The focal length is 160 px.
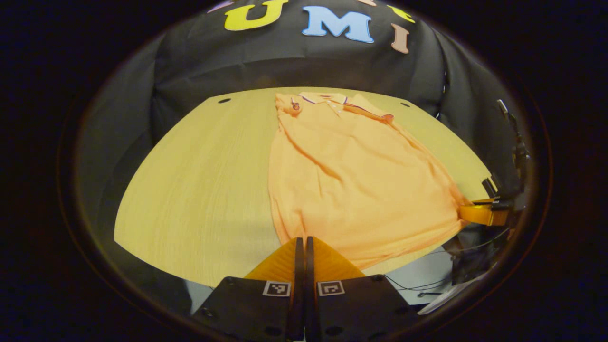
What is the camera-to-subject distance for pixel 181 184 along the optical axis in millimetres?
200

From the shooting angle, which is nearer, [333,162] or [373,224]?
[373,224]

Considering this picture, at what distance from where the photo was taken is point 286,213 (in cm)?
17.7

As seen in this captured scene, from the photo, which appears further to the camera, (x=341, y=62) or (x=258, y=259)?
(x=341, y=62)

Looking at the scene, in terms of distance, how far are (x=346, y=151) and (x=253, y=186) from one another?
17.4 centimetres

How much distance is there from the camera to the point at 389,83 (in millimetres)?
621

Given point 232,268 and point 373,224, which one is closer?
point 232,268

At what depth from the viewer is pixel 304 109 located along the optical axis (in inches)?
15.84

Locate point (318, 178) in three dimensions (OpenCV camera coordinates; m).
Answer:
(0.021, 0.006, 0.220)

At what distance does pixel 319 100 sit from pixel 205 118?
388mm

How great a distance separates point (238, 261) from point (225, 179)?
0.458ft

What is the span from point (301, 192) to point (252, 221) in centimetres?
7.7

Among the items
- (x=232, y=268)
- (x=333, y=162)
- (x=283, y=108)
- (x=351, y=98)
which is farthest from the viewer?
(x=351, y=98)

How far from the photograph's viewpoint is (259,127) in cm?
32.9

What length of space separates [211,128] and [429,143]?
24.07 inches

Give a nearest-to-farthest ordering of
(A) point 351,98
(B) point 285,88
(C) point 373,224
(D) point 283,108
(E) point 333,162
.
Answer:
(C) point 373,224 → (E) point 333,162 → (D) point 283,108 → (A) point 351,98 → (B) point 285,88

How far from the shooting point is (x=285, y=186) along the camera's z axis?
20.7 centimetres

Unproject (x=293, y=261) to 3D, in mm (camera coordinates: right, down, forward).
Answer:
(-8, 72, 95)

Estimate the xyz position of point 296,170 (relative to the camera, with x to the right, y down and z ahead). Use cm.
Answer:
(-1.2, -0.8, 23.2)

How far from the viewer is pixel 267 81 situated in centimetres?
61.2

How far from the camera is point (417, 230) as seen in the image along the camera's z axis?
153 mm

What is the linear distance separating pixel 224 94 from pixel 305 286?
0.92 meters

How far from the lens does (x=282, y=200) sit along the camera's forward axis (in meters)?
0.19
